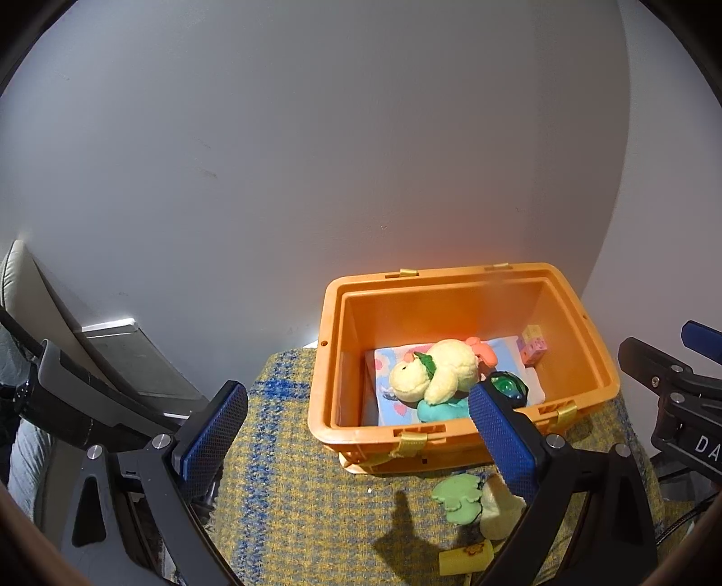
> What is the distance between the camera and the yellow plush toy located at (443, 374)? A rough figure will do.
29 centimetres
> Work out how far the metal ledge located at (127, 347) is from the camera's viewpoint. A rough figure will do.
44 centimetres
> Depth reading at the open orange bin located at (586, 349)? A rough figure will do.
22 centimetres
> Find the distance between the green soft toy located at (455, 493) and the camera. A rough figure will do.
23 centimetres
